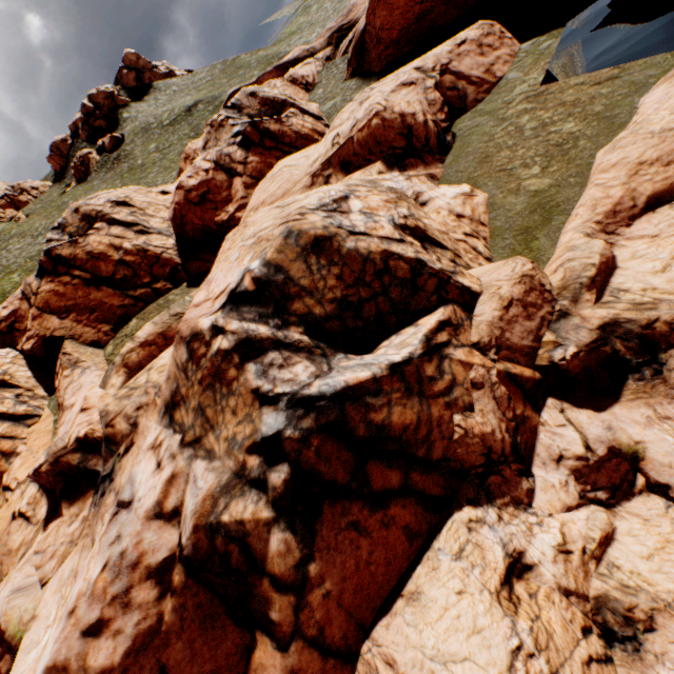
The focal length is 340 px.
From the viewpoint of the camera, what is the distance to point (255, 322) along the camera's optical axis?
8.40 metres

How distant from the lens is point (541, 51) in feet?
64.7

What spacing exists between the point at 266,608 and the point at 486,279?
9.51 metres

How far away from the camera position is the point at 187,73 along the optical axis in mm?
66312

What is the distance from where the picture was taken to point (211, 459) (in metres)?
7.64

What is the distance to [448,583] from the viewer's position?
6363mm

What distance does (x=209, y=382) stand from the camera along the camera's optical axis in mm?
7992

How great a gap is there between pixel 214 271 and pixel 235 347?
428 centimetres

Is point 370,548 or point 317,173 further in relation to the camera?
point 317,173

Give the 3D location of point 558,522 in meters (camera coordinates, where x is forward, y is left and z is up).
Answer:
(7.27, -4.78, -4.01)

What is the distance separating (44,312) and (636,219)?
110 ft

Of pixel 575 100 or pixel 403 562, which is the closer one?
pixel 403 562

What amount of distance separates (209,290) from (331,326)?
412cm

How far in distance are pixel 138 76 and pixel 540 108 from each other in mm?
79700

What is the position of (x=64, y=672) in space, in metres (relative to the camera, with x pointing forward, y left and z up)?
(6.28, 5.07, -6.25)

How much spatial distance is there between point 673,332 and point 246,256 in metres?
10.8

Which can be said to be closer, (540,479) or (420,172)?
(540,479)

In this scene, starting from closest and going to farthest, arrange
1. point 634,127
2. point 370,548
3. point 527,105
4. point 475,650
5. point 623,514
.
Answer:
point 475,650, point 370,548, point 623,514, point 634,127, point 527,105

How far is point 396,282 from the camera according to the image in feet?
29.0

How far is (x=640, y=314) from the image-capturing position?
8.07 m

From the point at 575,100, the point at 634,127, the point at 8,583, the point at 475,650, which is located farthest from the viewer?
the point at 575,100

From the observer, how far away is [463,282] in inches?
365

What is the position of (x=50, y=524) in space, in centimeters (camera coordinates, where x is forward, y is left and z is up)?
(1514, 1289, -845)
